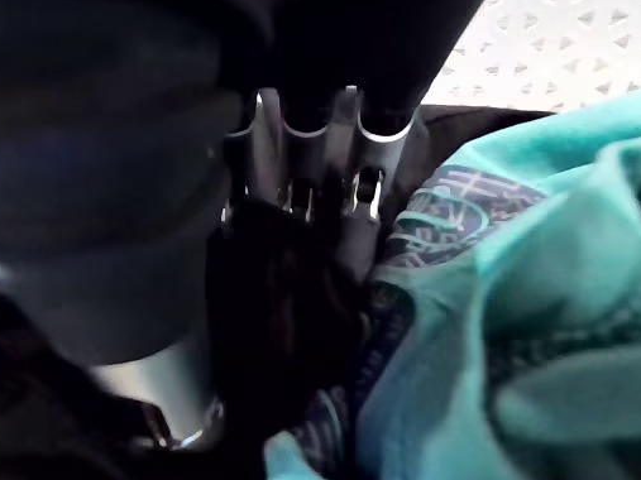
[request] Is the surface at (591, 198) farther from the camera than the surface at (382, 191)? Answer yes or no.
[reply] No
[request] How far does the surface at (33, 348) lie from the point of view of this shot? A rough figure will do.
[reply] 78 millimetres
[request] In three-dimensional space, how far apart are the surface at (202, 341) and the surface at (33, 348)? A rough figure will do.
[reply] 38 millimetres
